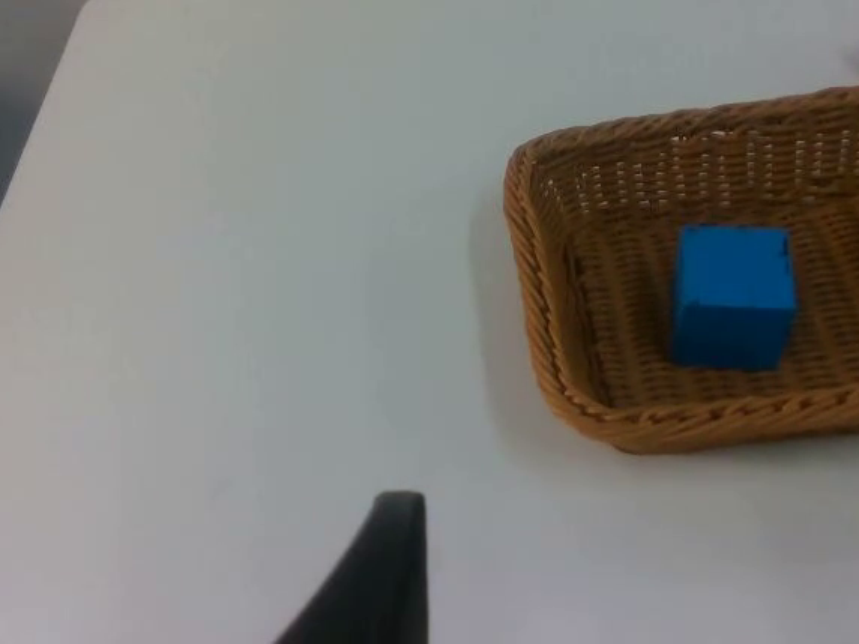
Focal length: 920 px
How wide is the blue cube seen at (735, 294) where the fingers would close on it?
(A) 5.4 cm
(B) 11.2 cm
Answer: A
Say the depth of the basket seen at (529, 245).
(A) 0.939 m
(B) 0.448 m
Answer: B
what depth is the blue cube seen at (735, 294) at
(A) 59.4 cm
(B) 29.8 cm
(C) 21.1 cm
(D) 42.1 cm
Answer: D
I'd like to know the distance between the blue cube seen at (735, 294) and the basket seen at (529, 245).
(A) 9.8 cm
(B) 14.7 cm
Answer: A
